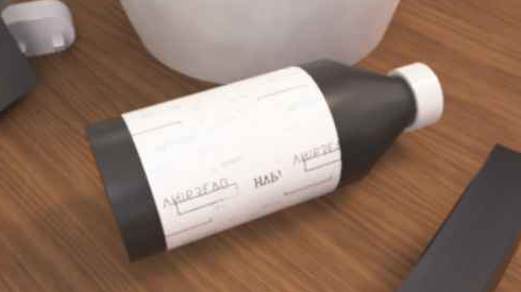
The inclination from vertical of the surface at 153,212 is 21°.
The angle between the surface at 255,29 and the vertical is 11°.
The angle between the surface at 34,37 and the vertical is 0°.
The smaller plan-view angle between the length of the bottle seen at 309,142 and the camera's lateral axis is 24°.
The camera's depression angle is 42°.
